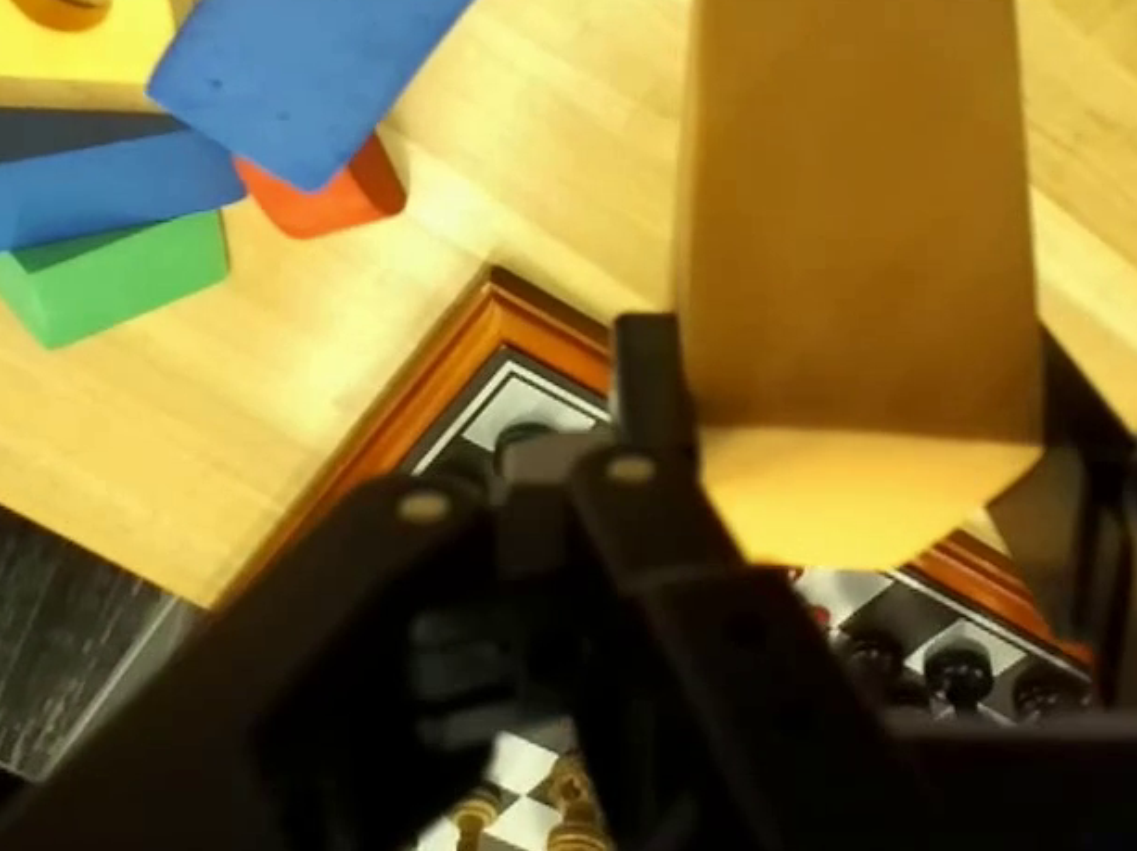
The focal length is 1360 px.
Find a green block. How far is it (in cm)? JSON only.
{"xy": [80, 284], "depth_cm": 49.3}
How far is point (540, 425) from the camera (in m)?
0.55
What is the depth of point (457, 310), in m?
0.54
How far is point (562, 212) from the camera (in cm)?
51.6
